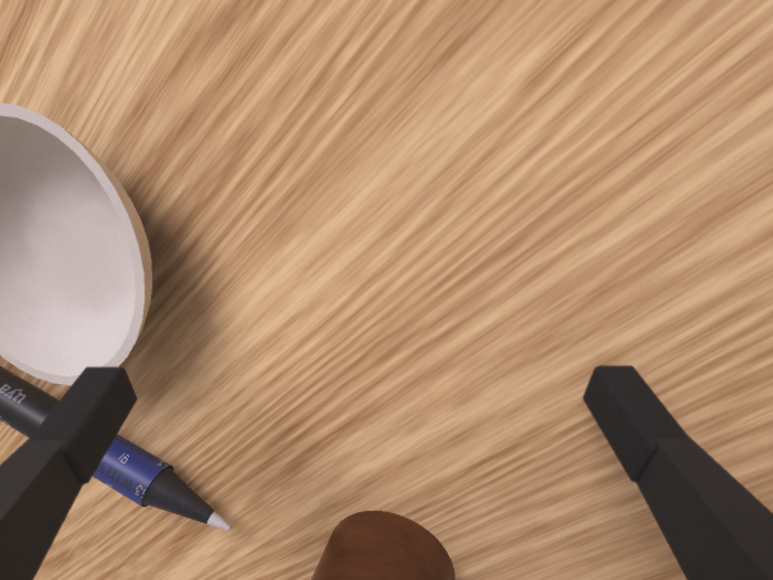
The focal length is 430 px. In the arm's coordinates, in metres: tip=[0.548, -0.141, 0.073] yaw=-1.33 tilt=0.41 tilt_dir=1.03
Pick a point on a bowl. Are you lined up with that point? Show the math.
Bowl: pixel (45, 245)
Going straight down, the gripper lands at: (385, 345)
Offset right in the image ≈ -0.112 m
Offset up in the image ≈ 0.023 m
Image right, in the arm's axes = (cos(yaw), sin(yaw)) = (cos(-1.33), sin(-1.33)) = (0.238, -0.971)
Image up, in the arm's axes = (-sin(yaw), cos(yaw)) = (0.971, 0.238)
Move = offset right × image right + offset up × image up = -0.112 × (0.238, -0.971) + 0.023 × (0.971, 0.238) = (-0.004, 0.114) m
Goal = tip + move = (0.548, -0.141) + (-0.004, 0.114) = (0.544, -0.027) m
Distance to move = √((-0.004)² + 0.114²) = 0.114 m
Lined up (within 0.02 m)? 0.114 ≥ 0.02, so no
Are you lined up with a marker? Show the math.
Marker: pixel (118, 464)
Going straight down, the gripper lands at: (385, 345)
Offset right in the image ≈ -0.089 m
Offset up in the image ≈ -0.049 m
Image right, in the arm's axes = (cos(yaw), sin(yaw)) = (cos(-1.33), sin(-1.33)) = (0.238, -0.971)
Image up, in the arm's axes = (-sin(yaw), cos(yaw)) = (0.971, 0.238)
Move = offset right × image right + offset up × image up = -0.089 × (0.238, -0.971) + (-0.049) × (0.971, 0.238) = (-0.069, 0.075) m
Goal = tip + move = (0.548, -0.141) + (-0.069, 0.075) = (0.479, -0.066) m
Distance to move = √((-0.069)² + 0.075²) = 0.102 m
Lined up (within 0.02 m)? 0.102 ≥ 0.02, so no
